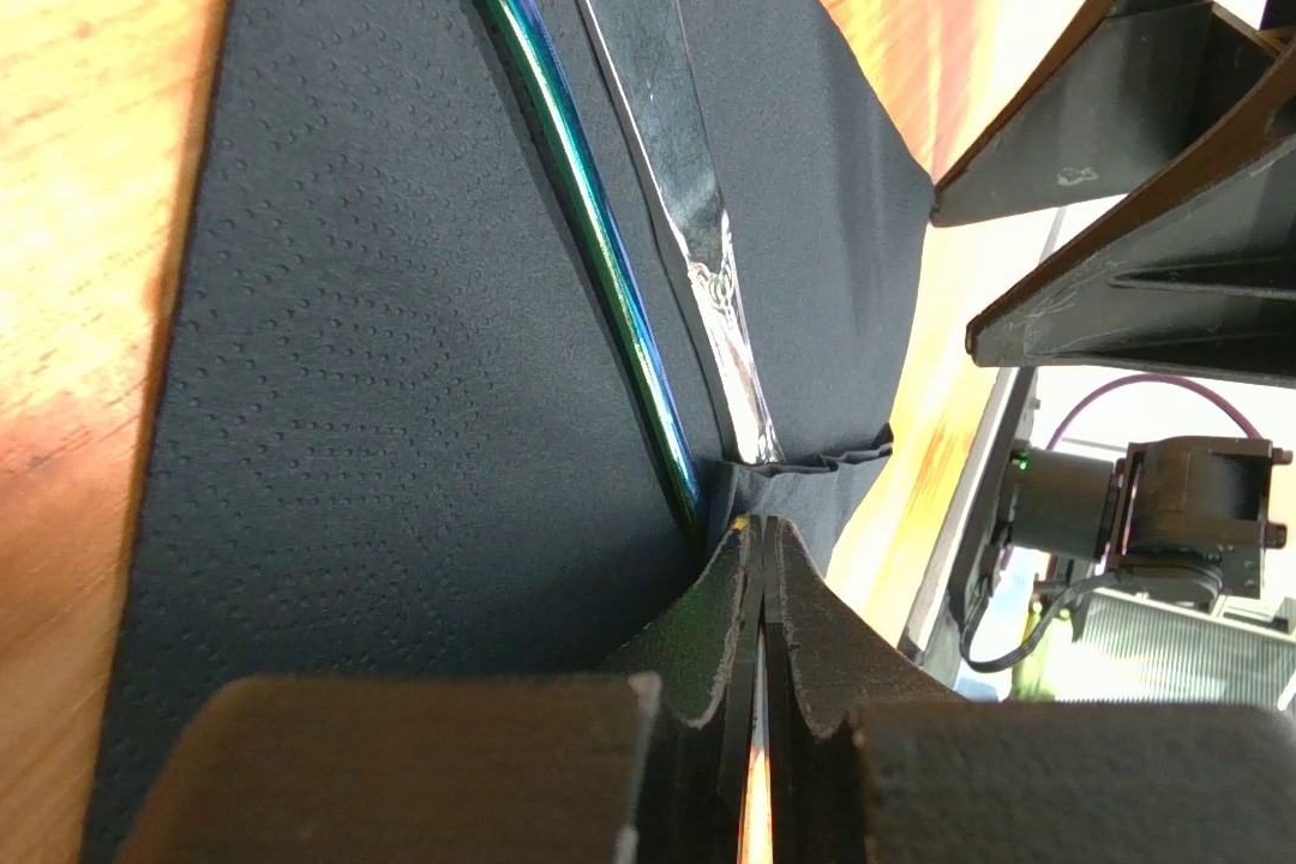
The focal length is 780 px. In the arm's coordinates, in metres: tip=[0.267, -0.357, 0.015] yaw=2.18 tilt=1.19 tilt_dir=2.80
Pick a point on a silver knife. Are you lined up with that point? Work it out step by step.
Silver knife: at (672, 139)
Going straight down, the gripper lands at: (727, 530)
Error right in the image ≈ -0.023 m
Error up in the image ≈ 0.070 m
Image right, in the arm's axes = (cos(yaw), sin(yaw)) = (cos(2.18), sin(2.18)) = (-0.572, 0.820)
Image up, in the arm's axes = (-sin(yaw), cos(yaw)) = (-0.820, -0.572)
Move = error right × image right + error up × image up = -0.023 × (-0.572, 0.820) + 0.070 × (-0.820, -0.572) = (-0.044, -0.059) m
Target = tip + move = (0.267, -0.357) + (-0.044, -0.059) = (0.223, -0.416) m
Distance to move = √((-0.044)² + (-0.059)²) = 0.074 m
Lined up (within 0.02 m)? 0.074 ≥ 0.02, so no
